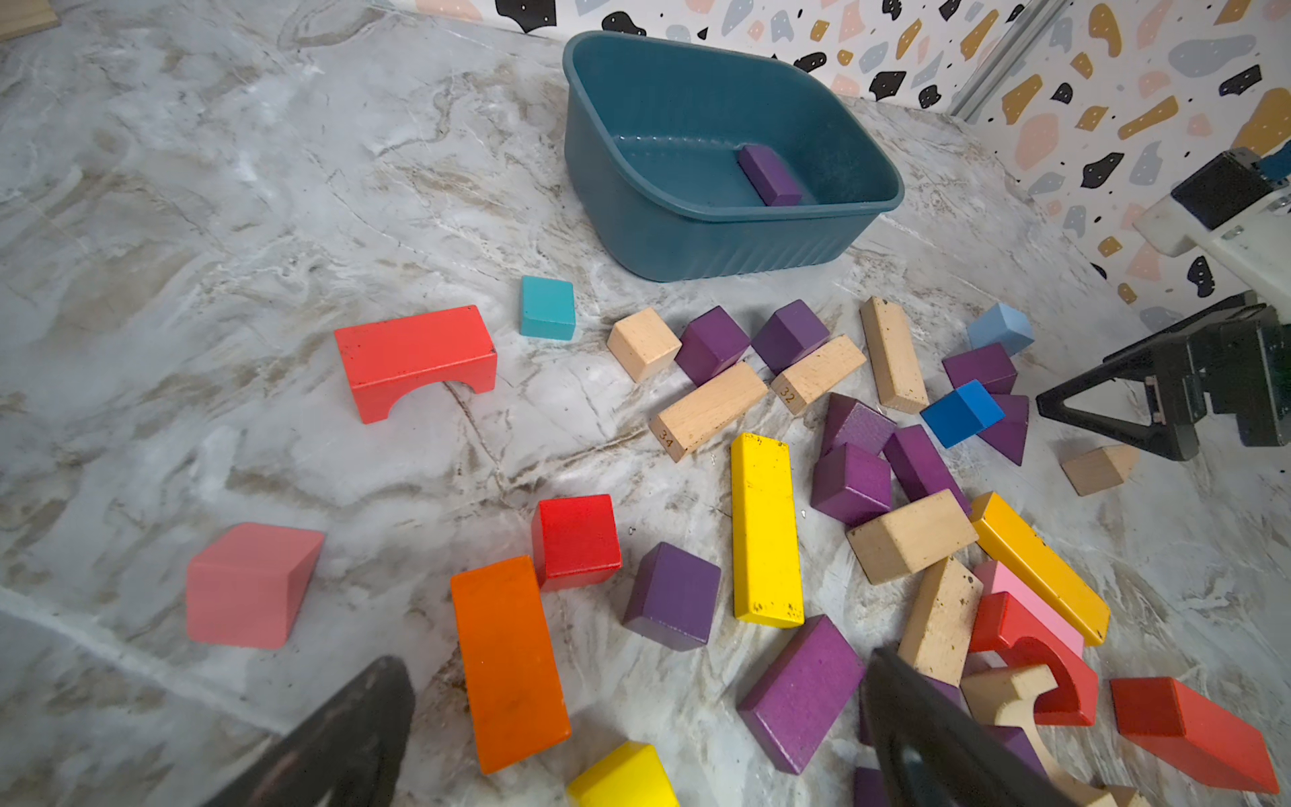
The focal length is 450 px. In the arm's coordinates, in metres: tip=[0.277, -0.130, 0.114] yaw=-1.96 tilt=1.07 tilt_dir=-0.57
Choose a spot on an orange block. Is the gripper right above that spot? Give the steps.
Orange block: at (508, 660)
Spot straight below the gripper: (560, 694)
Error right in the picture ~ -0.022 m
Error up in the picture ~ 0.007 m
Picture right, in the arm's axes = (cos(yaw), sin(yaw)) = (cos(-1.96), sin(-1.96)) = (-0.379, -0.925)
Picture up, in the arm's axes = (-sin(yaw), cos(yaw)) = (0.925, -0.379)
Move = error right * picture right + error up * picture up = -0.022 * (-0.379, -0.925) + 0.007 * (0.925, -0.379) = (0.015, 0.018) m
Target = tip + move = (0.277, -0.130) + (0.015, 0.018) = (0.292, -0.112) m
Length of the move = sqrt(0.015**2 + 0.018**2) = 0.023 m
Lined up (within 0.02 m)? 0.023 >= 0.02, so no
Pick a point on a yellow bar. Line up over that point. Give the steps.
Yellow bar: at (768, 573)
Spot straight below the gripper: (560, 694)
Error right in the picture ~ 0.090 m
Error up in the picture ~ 0.046 m
Picture right, in the arm's axes = (cos(yaw), sin(yaw)) = (cos(-1.96), sin(-1.96)) = (-0.379, -0.925)
Picture up, in the arm's axes = (-sin(yaw), cos(yaw)) = (0.925, -0.379)
Move = error right * picture right + error up * picture up = 0.090 * (-0.379, -0.925) + 0.046 * (0.925, -0.379) = (0.008, -0.101) m
Target = tip + move = (0.277, -0.130) + (0.008, -0.101) = (0.285, -0.231) m
Length of the move = sqrt(0.008**2 + (-0.101)**2) = 0.101 m
Lined up to begin with (within 0.02 m)? 0.101 >= 0.02, so no
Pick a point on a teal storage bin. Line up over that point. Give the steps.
Teal storage bin: at (670, 105)
Spot straight below the gripper: (560, 694)
Error right in the picture ~ 0.045 m
Error up in the picture ~ 0.373 m
Picture right, in the arm's axes = (cos(yaw), sin(yaw)) = (cos(-1.96), sin(-1.96)) = (-0.379, -0.925)
Picture up, in the arm's axes = (-sin(yaw), cos(yaw)) = (0.925, -0.379)
Move = error right * picture right + error up * picture up = 0.045 * (-0.379, -0.925) + 0.373 * (0.925, -0.379) = (0.328, -0.183) m
Target = tip + move = (0.277, -0.130) + (0.328, -0.183) = (0.605, -0.313) m
Length of the move = sqrt(0.328**2 + (-0.183)**2) = 0.376 m
Lined up to begin with (within 0.02 m)? 0.376 >= 0.02, so no
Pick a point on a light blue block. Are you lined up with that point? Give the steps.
Light blue block: at (544, 295)
Spot straight below the gripper: (560, 694)
Error right in the picture ~ -0.028 m
Error up in the picture ~ 0.170 m
Picture right, in the arm's axes = (cos(yaw), sin(yaw)) = (cos(-1.96), sin(-1.96)) = (-0.379, -0.925)
Picture up, in the arm's axes = (-sin(yaw), cos(yaw)) = (0.925, -0.379)
Move = error right * picture right + error up * picture up = -0.028 * (-0.379, -0.925) + 0.170 * (0.925, -0.379) = (0.168, -0.039) m
Target = tip + move = (0.277, -0.130) + (0.168, -0.039) = (0.445, -0.169) m
Length of the move = sqrt(0.168**2 + (-0.039)**2) = 0.172 m
Lined up (within 0.02 m)? 0.172 >= 0.02, so no
